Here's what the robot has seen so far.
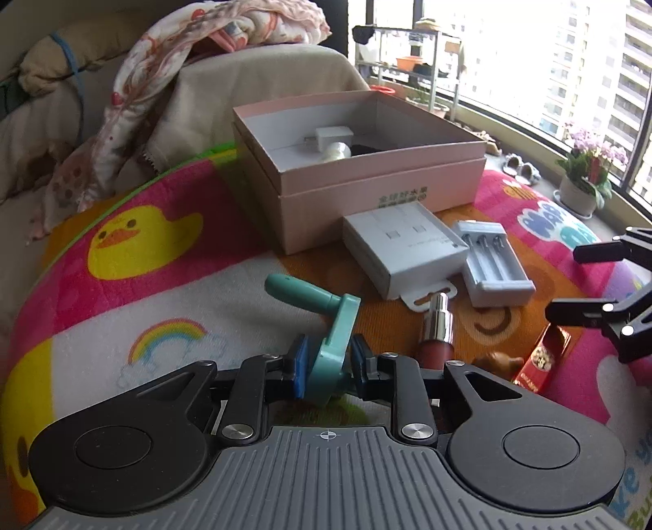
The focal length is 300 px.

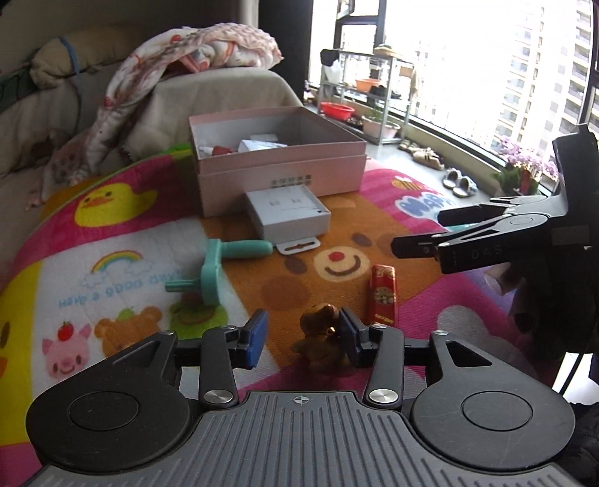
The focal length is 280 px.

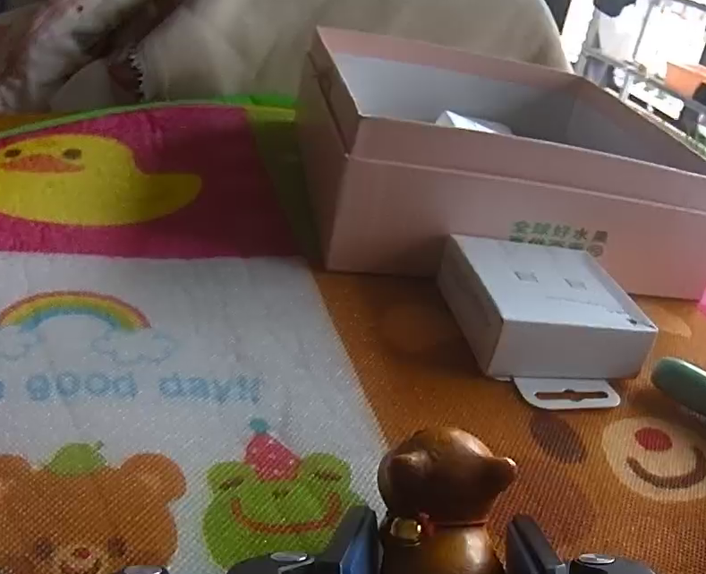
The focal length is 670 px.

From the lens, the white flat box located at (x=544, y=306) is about 9.0 inches away.
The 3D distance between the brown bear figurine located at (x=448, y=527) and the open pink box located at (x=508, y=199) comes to 6.6 inches.
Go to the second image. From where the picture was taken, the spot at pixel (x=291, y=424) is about 2.0 inches away.
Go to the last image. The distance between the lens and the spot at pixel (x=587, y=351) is 9.0 inches.
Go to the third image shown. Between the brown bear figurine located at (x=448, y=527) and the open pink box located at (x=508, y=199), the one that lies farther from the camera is the open pink box.
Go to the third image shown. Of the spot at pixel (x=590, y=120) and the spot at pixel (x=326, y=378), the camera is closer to the spot at pixel (x=326, y=378).
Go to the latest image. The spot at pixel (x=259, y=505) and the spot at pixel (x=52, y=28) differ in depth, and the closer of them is the spot at pixel (x=259, y=505).
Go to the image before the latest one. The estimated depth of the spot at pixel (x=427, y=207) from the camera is 12.9 inches.
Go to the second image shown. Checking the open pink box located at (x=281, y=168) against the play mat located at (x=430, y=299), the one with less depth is the play mat.
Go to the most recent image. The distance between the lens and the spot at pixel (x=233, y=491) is 6.6 inches.
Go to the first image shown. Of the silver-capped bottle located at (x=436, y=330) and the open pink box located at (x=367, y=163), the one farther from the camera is the open pink box.
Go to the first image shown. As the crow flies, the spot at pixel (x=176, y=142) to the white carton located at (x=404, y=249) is 12.2 inches.
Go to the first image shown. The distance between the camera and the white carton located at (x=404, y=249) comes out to 7.5 inches.
